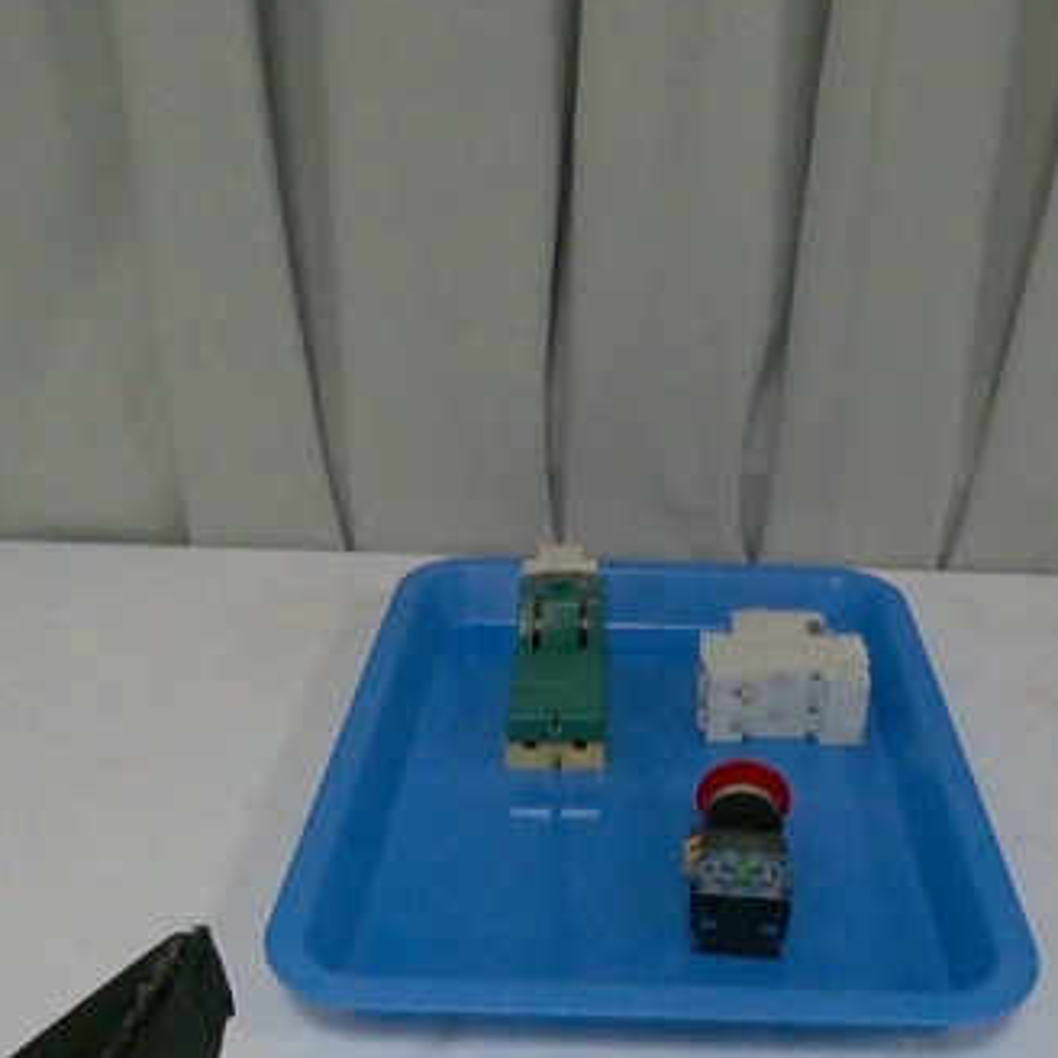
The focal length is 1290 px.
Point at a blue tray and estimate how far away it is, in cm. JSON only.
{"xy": [459, 888], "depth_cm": 50.4}
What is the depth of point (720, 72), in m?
0.587
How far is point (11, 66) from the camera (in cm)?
60.4
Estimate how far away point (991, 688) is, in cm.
64.6
